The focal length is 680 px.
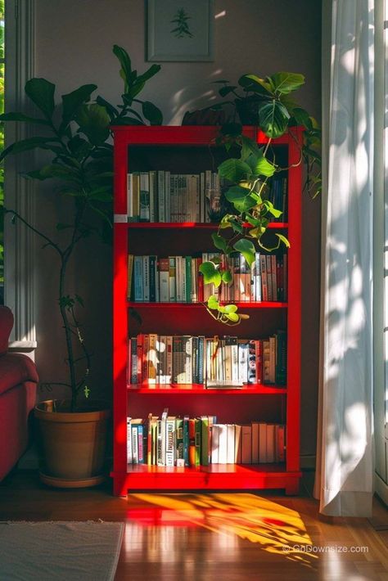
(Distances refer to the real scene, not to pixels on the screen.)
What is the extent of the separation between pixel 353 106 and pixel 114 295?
1.32 meters

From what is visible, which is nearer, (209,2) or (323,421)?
(323,421)

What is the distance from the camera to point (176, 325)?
354 centimetres

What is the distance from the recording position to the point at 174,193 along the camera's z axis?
10.5ft

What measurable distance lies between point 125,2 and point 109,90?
18.3 inches

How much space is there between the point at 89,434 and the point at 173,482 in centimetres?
45

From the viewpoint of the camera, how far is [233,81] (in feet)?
11.6

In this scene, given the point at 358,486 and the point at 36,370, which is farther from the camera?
the point at 36,370

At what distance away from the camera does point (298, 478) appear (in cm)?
316

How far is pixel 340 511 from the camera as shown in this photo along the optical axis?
110 inches

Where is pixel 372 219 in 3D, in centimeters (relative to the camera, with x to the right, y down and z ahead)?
(73, -29, 280)

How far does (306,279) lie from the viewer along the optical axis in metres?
3.57

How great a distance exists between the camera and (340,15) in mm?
2807

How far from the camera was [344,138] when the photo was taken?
2801 millimetres

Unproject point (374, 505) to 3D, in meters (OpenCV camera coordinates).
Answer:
(0.79, 0.94, 2.99)

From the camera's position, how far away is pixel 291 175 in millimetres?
3113

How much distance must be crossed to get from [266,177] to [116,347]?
103 cm

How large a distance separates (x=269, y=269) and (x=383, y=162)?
71 centimetres

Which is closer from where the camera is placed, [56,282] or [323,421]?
[323,421]

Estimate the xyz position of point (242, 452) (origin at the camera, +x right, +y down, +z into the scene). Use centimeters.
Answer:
(24, 78, 331)

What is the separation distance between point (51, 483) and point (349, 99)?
2.19m
